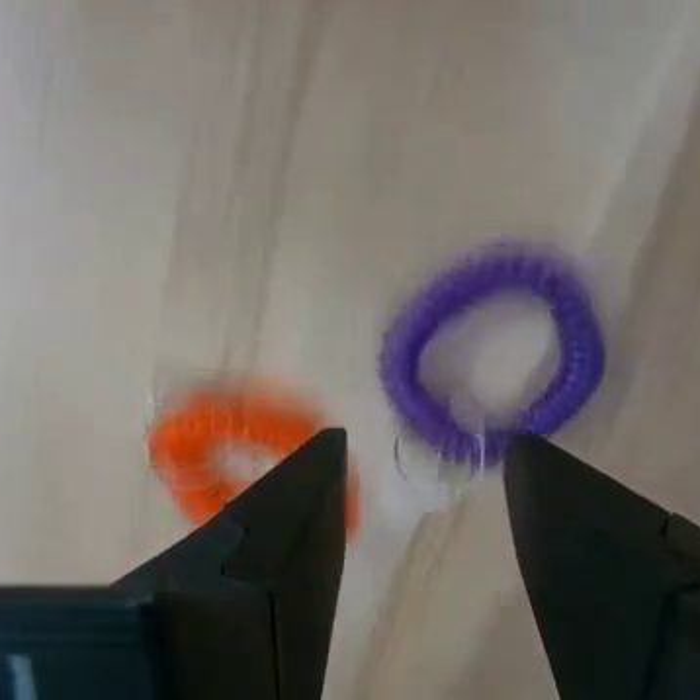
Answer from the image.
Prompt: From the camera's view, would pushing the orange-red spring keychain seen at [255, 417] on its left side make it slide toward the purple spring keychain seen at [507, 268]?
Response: Yes

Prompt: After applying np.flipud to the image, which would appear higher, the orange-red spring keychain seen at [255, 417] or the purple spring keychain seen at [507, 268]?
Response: The orange-red spring keychain

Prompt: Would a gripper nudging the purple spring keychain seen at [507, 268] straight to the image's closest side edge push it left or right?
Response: Right

